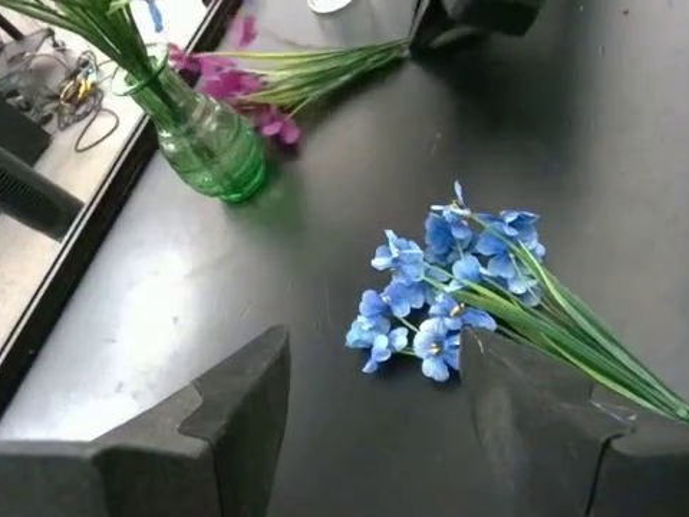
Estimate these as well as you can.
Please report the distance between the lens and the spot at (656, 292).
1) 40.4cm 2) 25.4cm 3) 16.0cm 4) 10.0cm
2)
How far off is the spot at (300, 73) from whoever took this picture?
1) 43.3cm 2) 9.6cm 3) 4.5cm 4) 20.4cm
1)
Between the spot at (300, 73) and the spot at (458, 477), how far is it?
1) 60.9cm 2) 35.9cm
2)
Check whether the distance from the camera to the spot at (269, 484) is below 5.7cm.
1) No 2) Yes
1)
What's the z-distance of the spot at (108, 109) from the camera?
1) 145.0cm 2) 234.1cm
2)
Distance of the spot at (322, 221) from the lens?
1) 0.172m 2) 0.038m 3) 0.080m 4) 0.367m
4)
